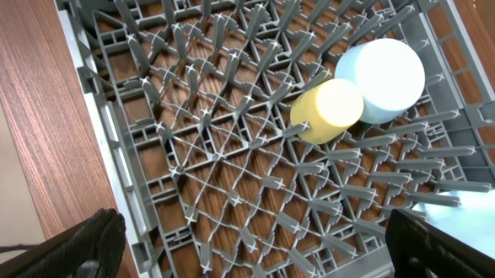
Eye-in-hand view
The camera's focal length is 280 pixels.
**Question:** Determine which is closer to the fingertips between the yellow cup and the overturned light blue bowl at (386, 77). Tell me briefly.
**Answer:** closer: the yellow cup

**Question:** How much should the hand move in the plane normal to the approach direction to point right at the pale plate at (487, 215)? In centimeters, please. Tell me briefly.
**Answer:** Move 30.5 cm to the right and 19.0 cm down.

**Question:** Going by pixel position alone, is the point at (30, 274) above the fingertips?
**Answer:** No.

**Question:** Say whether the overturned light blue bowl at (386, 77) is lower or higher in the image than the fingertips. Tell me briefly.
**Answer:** In the image, the overturned light blue bowl at (386, 77) appears higher than the fingertips.

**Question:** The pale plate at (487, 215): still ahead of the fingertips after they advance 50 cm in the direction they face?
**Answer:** No

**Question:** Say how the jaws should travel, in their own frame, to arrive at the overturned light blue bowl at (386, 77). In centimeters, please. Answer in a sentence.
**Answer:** It's 16.5 cm to the right, 2.4 cm down and 26.9 cm forward in the gripper's frame.

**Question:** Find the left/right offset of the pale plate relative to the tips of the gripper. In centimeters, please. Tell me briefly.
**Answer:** 30.5 cm to the right, more or less.

